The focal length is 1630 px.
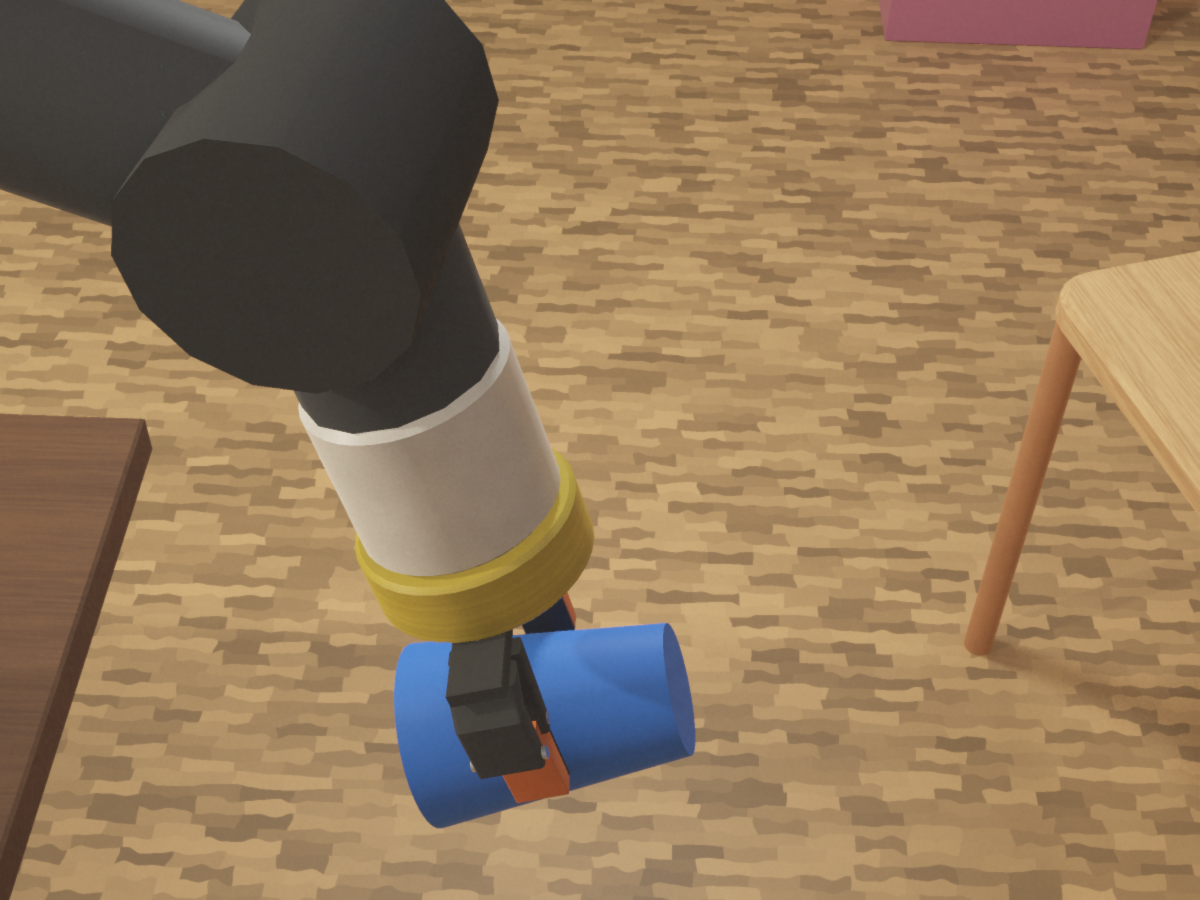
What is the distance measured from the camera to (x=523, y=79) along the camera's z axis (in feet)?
7.71

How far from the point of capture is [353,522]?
52.4cm

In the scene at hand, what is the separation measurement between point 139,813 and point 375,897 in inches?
9.38

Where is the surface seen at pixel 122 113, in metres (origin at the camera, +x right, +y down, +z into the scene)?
(-0.126, -0.089, 0.429)

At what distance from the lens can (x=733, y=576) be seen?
1699 mm

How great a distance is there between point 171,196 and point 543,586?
0.18m

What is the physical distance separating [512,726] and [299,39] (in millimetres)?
222

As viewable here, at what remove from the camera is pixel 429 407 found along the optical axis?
482 millimetres

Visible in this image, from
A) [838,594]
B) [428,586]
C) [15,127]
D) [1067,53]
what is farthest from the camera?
[1067,53]

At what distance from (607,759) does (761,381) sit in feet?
4.45

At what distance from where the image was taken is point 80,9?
430 mm

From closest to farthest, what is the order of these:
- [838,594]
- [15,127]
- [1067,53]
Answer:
1. [15,127]
2. [838,594]
3. [1067,53]

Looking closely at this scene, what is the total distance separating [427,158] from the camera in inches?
17.28

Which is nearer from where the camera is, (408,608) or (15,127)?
(15,127)

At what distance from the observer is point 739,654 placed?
64.09 inches

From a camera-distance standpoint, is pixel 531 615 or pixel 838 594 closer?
pixel 531 615

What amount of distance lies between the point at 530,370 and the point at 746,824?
646mm

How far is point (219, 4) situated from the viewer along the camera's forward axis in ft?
8.13

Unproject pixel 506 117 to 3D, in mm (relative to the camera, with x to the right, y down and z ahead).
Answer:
(-131, -466, 2280)

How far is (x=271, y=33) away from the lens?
1.447 ft

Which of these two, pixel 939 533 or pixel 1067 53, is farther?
pixel 1067 53

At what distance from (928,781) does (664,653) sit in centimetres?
101.7

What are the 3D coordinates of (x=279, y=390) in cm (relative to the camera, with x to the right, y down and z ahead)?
(-37.1, -6.9, 188.3)
